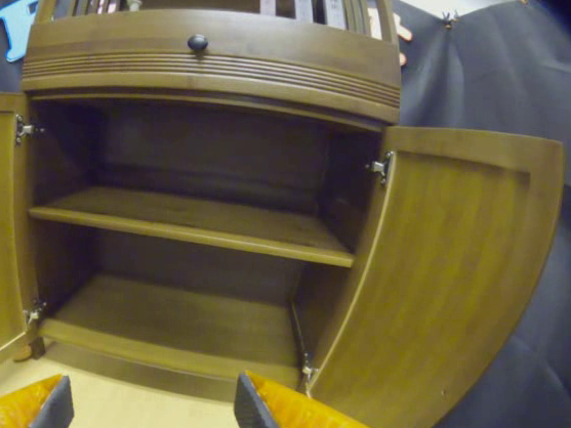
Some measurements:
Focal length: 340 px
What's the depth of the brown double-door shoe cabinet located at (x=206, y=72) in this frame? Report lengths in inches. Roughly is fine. Roughly 16 inches from the viewpoint.
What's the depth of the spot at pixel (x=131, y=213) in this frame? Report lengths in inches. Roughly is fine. Roughly 20 inches from the viewpoint.
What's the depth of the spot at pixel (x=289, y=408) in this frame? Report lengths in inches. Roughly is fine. Roughly 4 inches from the viewpoint.
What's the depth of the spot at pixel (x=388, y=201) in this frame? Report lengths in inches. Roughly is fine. Roughly 17 inches from the viewpoint.
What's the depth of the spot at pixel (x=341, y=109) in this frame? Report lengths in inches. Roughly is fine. Roughly 17 inches from the viewpoint.
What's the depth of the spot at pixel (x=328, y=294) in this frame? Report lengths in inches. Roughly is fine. Roughly 23 inches from the viewpoint.
